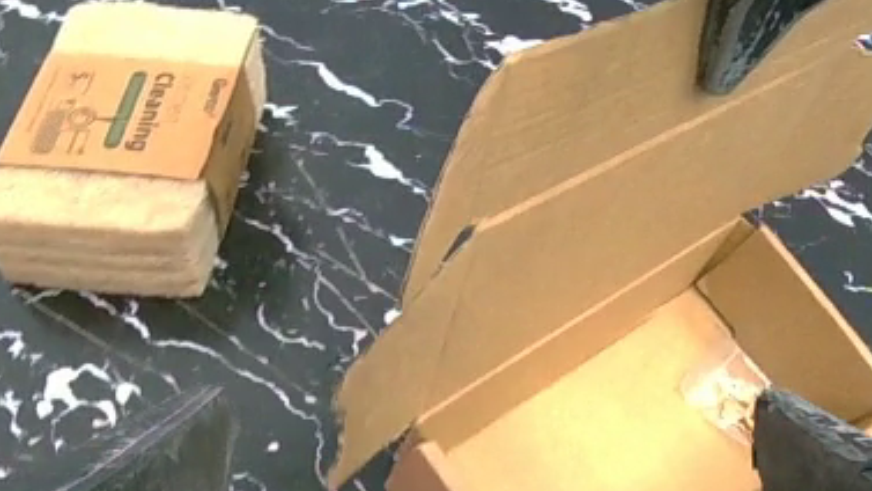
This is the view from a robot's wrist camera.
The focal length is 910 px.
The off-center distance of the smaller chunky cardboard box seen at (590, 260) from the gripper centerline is 1.2 inches to the right.
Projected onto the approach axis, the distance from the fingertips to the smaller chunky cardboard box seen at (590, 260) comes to 4.4 inches.
